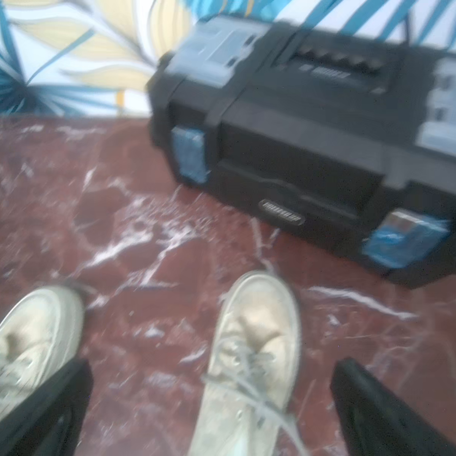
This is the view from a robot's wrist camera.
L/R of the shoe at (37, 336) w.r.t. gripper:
left
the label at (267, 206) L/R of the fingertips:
right
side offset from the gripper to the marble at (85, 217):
22 cm left
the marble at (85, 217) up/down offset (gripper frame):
10 cm down
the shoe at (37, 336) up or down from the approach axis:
down
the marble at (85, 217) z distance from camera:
44 cm
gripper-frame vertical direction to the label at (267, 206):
down
